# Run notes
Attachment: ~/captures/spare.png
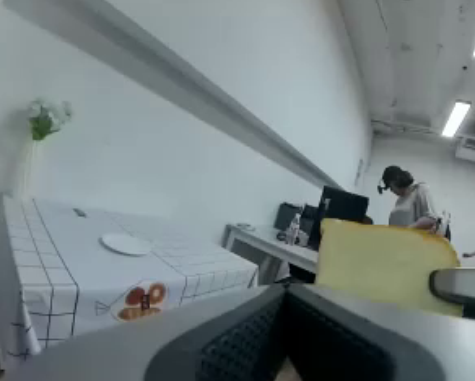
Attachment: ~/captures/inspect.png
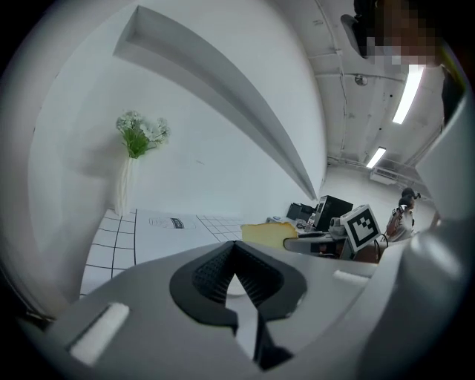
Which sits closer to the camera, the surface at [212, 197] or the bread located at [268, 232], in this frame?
The bread located at [268, 232]

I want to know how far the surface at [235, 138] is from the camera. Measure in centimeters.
Around 61.2 centimeters

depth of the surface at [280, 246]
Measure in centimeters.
Around 23.8 centimeters

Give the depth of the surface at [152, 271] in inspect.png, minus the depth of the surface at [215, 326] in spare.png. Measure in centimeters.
-3.0 centimeters

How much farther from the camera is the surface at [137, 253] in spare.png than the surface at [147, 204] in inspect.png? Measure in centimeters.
31.0 centimeters

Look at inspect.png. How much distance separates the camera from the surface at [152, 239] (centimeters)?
Around 27.7 centimeters

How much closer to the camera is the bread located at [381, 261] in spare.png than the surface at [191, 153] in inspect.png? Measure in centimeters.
29.7 centimeters

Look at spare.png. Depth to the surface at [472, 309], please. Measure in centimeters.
Around 12.9 centimeters

